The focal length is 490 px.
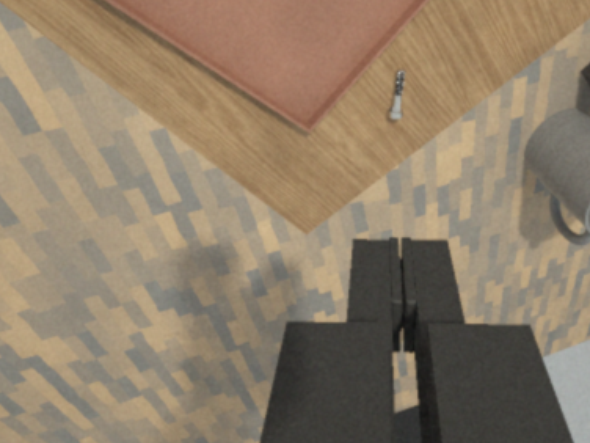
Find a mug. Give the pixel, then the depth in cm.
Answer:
(586, 168), 35.1 cm

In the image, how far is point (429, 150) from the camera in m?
0.395

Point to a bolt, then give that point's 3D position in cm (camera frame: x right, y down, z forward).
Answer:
[397,96], at (7.7, -9.3, 34.6)

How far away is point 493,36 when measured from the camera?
33.5 centimetres

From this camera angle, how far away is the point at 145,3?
0.930ft

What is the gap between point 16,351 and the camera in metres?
0.454

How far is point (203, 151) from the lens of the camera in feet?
1.174

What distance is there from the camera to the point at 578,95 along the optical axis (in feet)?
1.264
